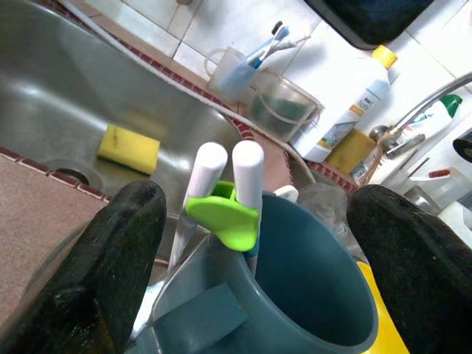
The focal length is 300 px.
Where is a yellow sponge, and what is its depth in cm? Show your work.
Pixel: (131, 149)
Endpoints: (103, 139), (156, 158)
Size in the image = sqrt((156 - 103)^2 + (158 - 139)^2) = 56 px
Physical size: about 9.2 cm
Distance from the camera = focal length * physical size / size in the image = 300 * 9.2 / 56 = 49.3 cm
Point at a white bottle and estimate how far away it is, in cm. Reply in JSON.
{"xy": [315, 140], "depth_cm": 54.8}
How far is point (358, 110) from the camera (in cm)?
52.7
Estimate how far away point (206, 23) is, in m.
0.53
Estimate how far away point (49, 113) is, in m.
0.48
